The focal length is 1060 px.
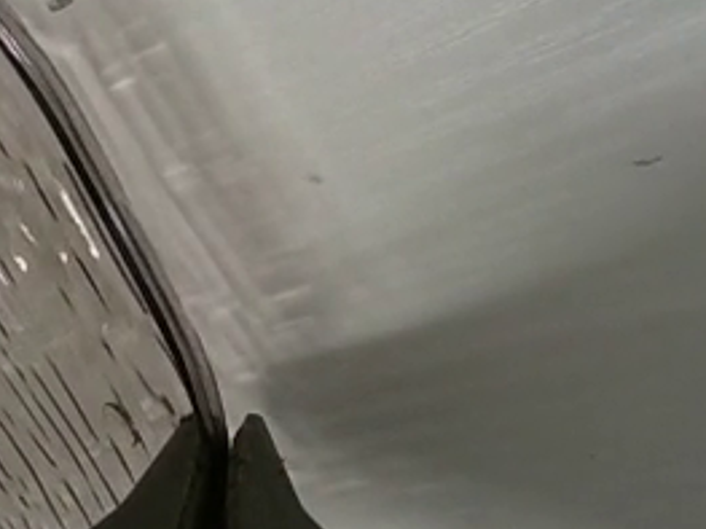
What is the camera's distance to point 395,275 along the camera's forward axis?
0.136 meters

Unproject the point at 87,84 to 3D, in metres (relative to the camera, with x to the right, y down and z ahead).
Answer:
(-0.035, -0.023, 0.137)

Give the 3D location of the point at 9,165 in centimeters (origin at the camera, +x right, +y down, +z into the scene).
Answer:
(-4.9, -1.4, 14.7)

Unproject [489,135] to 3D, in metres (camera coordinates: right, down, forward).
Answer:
(0.015, -0.014, 0.120)

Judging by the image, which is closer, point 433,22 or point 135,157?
point 433,22

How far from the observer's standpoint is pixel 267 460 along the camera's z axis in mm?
123

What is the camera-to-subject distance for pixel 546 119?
117 millimetres

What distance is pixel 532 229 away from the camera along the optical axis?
12.5 centimetres

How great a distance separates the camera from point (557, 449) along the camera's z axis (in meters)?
0.141

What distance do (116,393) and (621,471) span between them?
0.250 ft

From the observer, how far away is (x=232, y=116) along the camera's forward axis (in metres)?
0.132

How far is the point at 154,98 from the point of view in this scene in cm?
13.4

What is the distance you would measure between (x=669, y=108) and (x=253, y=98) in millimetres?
48

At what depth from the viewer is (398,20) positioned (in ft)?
0.385

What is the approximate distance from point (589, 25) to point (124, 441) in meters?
0.099

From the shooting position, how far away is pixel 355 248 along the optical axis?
0.136m

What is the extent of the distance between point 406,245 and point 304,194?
1.4 cm

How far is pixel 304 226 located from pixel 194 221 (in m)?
0.016

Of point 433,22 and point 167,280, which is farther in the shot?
point 167,280
